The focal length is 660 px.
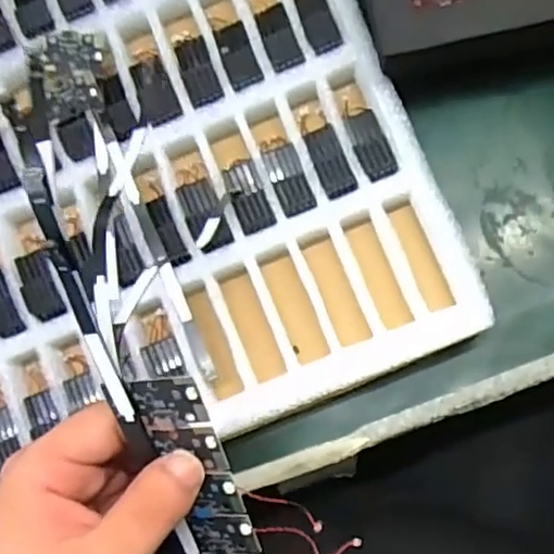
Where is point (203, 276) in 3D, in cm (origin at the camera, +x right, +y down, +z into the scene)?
(-4.0, 0.1, 36.6)

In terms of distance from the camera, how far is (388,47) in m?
0.355

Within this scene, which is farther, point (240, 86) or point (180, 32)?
point (180, 32)

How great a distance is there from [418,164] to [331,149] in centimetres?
4.8

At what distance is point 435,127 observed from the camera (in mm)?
385

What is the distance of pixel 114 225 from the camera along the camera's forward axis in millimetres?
379

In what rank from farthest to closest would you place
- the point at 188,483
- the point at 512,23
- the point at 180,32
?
the point at 180,32 > the point at 512,23 > the point at 188,483

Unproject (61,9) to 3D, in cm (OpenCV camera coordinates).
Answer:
(-12.6, -15.4, 41.3)

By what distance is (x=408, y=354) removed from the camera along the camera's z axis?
34.0 centimetres

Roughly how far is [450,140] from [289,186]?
0.098m

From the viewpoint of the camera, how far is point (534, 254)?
37.8cm

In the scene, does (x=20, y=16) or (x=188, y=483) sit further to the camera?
(x=20, y=16)

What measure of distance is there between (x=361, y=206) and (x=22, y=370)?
0.702 feet

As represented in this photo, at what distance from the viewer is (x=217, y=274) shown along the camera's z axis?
14.50 inches

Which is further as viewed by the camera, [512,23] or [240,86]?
[240,86]

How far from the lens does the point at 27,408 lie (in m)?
0.367

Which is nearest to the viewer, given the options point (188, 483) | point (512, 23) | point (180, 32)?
point (188, 483)

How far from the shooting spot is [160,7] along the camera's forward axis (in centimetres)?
40.6

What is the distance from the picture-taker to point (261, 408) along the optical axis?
0.342 meters

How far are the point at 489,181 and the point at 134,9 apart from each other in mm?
231

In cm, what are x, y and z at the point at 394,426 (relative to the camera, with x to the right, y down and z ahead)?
(6.7, 8.6, 36.4)

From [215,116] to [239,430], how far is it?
176mm
